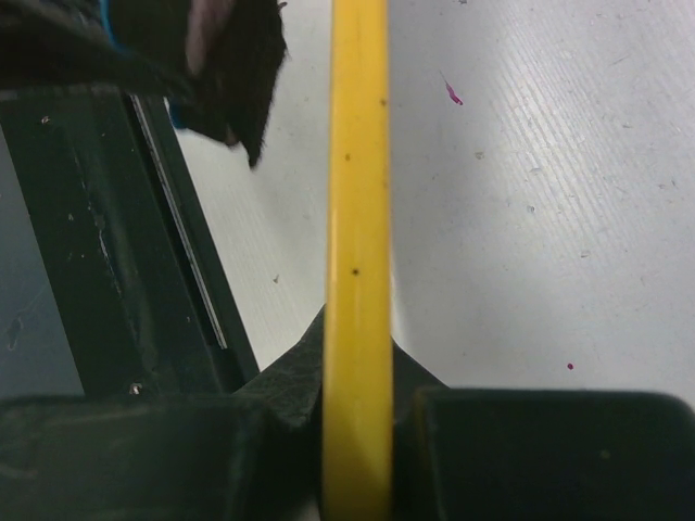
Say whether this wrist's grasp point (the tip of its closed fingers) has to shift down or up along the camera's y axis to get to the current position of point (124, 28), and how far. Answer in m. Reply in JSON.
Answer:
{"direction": "up", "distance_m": 0.056}

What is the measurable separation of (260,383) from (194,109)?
6.2 cm

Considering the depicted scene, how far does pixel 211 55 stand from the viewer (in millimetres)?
83

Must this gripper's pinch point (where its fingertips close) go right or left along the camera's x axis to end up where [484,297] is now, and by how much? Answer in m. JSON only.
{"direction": "right", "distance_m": 0.081}

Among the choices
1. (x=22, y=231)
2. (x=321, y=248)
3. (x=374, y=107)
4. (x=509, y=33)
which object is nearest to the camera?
(x=374, y=107)

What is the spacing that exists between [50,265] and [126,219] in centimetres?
9.4

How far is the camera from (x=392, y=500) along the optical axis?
0.064 meters

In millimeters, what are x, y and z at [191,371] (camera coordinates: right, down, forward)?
(-117, 83, 354)

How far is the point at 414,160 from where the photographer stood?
290mm

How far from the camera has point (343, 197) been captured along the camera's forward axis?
75mm

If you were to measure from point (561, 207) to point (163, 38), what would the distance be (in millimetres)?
236

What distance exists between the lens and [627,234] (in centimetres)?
24.7

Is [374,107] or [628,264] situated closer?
[374,107]

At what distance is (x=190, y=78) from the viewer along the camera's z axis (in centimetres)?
8.6

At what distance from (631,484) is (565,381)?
0.256 meters

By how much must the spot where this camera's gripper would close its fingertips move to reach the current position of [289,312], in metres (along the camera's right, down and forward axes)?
(-0.040, 0.017, 0.175)

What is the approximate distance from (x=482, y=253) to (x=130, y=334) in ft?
0.909

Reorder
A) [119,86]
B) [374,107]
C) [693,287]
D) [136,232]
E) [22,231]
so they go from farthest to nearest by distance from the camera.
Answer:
[22,231] > [136,232] > [693,287] > [119,86] > [374,107]

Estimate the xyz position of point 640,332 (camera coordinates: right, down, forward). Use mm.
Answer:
(155, 38, 245)

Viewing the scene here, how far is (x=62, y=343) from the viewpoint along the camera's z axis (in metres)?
0.405

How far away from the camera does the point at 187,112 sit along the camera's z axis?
0.110m

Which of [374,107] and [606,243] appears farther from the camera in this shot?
[606,243]

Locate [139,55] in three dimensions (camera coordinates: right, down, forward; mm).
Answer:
(-37, -36, 83)

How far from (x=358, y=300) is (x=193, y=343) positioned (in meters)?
0.311

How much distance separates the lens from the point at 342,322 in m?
0.070

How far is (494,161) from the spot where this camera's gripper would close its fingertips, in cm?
16.8

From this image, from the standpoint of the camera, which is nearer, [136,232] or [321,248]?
[321,248]
